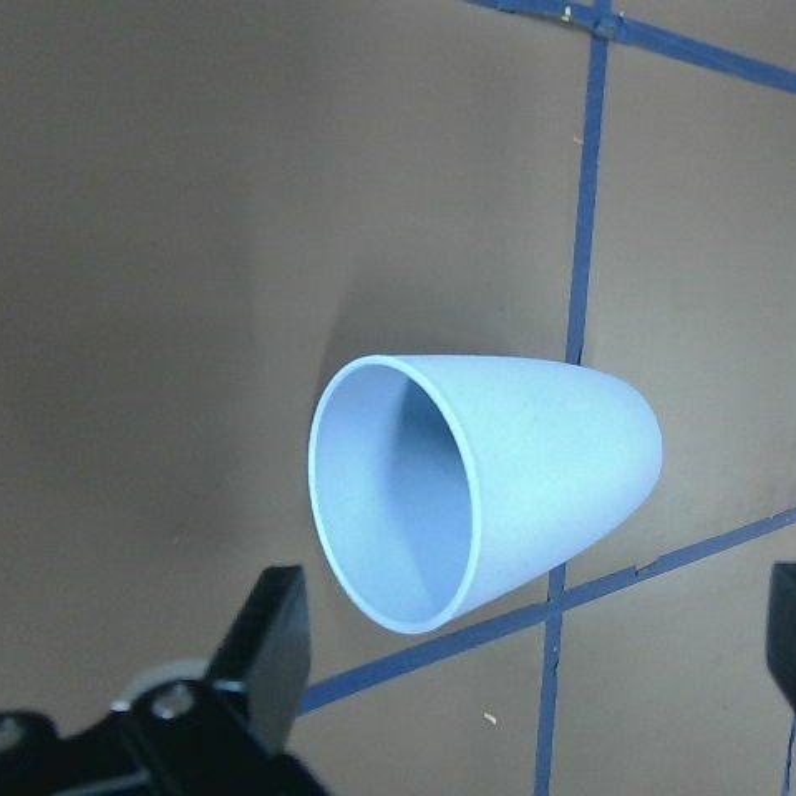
Q: Homework: in the wrist camera image, how far above or below the gripper axis is the cup at (536,473), in mm? Just the number. Positive means up.
A: 7
Q: Find the distance between the cup at (536,473) and the camera. Answer in mm. Just the number.
A: 208
